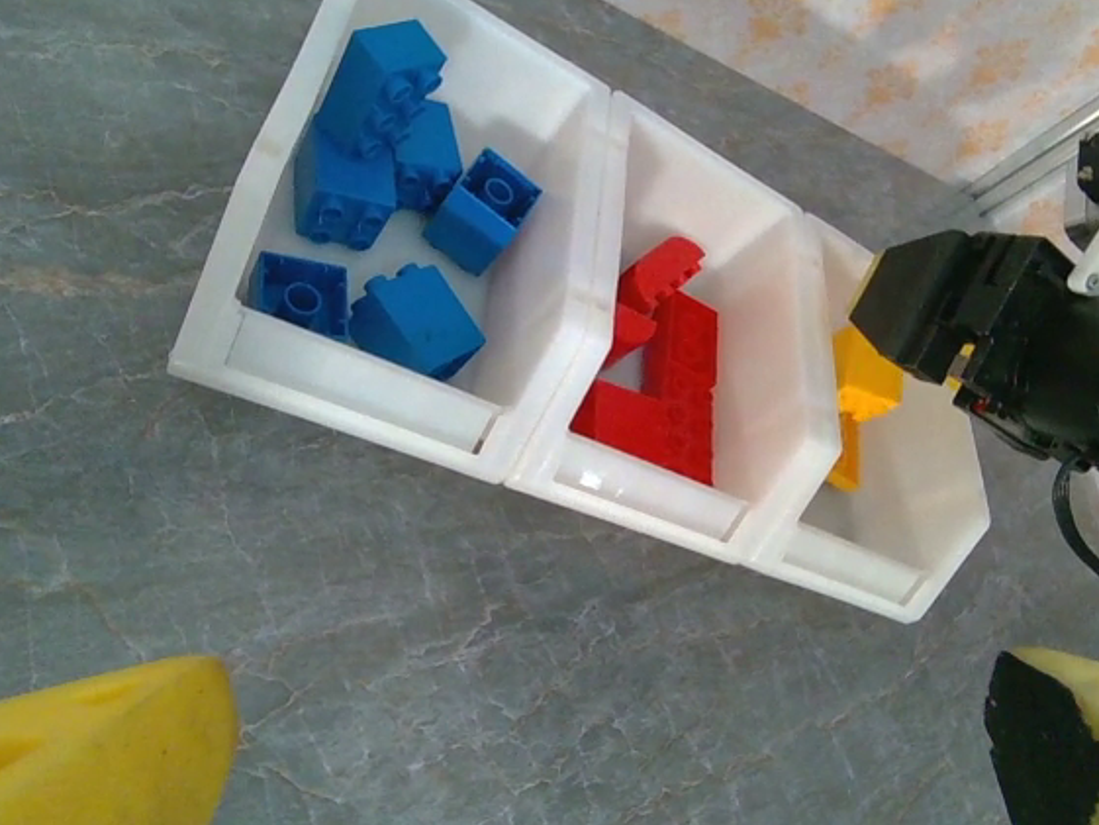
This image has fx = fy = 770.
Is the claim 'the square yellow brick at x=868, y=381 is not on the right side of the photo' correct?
no

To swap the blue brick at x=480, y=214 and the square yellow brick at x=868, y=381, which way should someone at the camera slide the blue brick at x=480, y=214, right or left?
right

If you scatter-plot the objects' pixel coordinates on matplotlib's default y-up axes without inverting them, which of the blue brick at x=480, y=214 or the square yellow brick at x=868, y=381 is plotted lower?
the blue brick

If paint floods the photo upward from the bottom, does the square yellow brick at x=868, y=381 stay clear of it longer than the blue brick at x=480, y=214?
no

